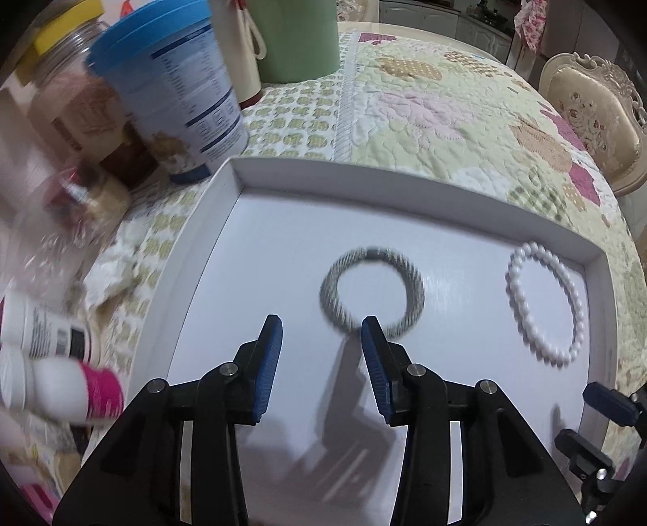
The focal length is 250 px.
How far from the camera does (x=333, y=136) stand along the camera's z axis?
0.702ft

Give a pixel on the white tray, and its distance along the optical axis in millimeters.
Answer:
(404, 182), 151 millimeters

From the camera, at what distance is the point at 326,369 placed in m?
0.132

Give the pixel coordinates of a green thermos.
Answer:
[294,36]

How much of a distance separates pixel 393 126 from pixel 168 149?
214 millimetres

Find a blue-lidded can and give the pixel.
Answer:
(174, 89)

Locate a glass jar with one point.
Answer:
(56, 84)

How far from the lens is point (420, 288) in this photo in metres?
0.145

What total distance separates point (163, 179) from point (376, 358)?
0.262 meters

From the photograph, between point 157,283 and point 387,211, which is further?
point 387,211

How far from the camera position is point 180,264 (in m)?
0.144

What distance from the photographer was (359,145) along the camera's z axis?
0.207 m

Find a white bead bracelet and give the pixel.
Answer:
(542, 304)

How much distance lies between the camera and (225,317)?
15.0 cm

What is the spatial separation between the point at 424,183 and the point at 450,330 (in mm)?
95

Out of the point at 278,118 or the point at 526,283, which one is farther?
the point at 278,118

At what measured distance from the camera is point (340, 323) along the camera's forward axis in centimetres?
14.3

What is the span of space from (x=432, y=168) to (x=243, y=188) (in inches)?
6.37

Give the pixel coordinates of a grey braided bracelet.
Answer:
[372,291]

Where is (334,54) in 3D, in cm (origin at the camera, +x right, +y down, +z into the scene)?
(2.1, -30.0, 26.3)

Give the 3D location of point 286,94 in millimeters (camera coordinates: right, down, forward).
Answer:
(-43, -215, 261)

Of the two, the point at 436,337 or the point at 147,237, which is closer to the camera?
the point at 436,337

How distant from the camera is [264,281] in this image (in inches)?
6.23
